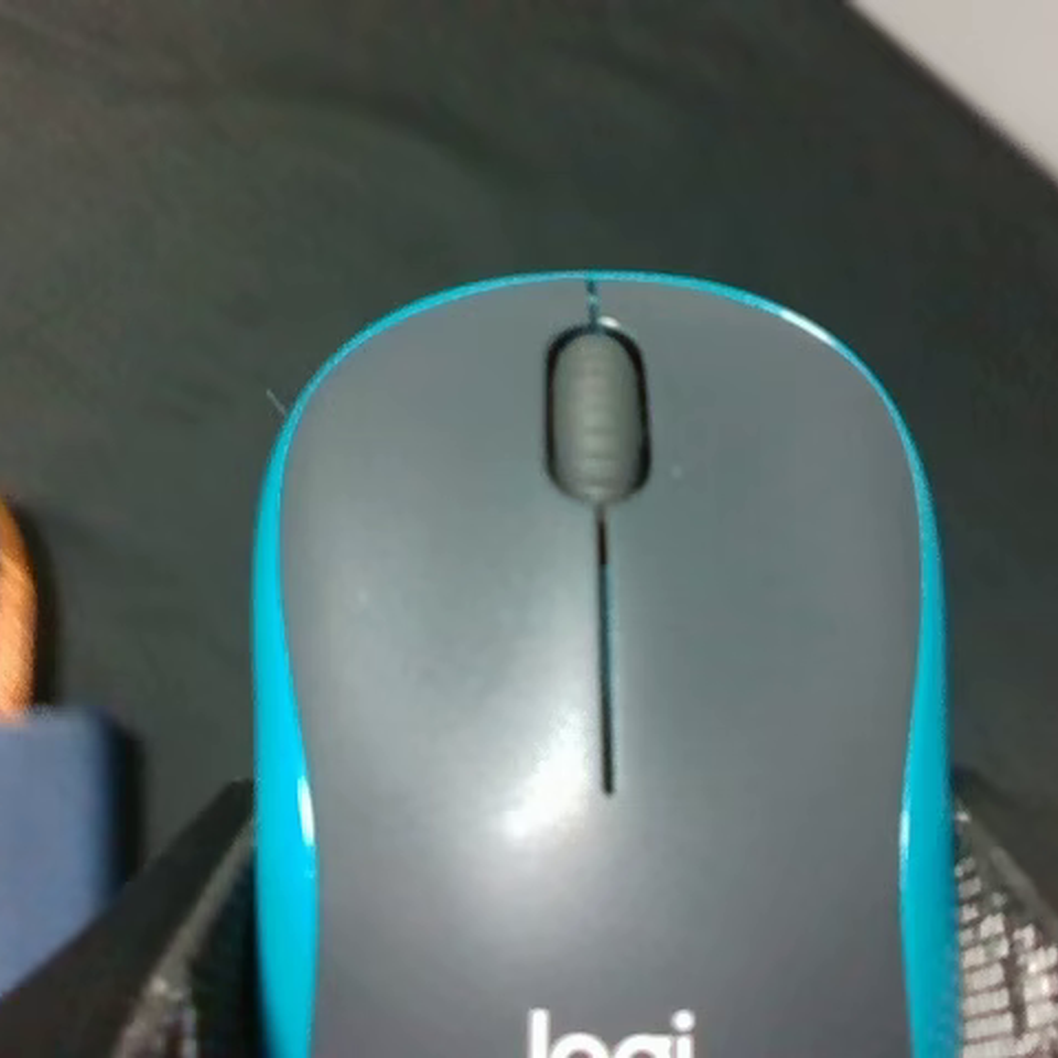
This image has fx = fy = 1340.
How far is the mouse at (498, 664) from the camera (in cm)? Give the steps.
Real size ≈ 5.5 cm
Edge pixels: (254, 664), (944, 664)
Size in pixels = 944 - 254 = 690 px
Distance from the camera = focal length · real size / size in pixels = 1340 · 5.5 / 690 = 10.7 cm
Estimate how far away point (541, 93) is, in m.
0.283
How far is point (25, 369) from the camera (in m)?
0.263
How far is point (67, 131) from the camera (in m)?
0.272
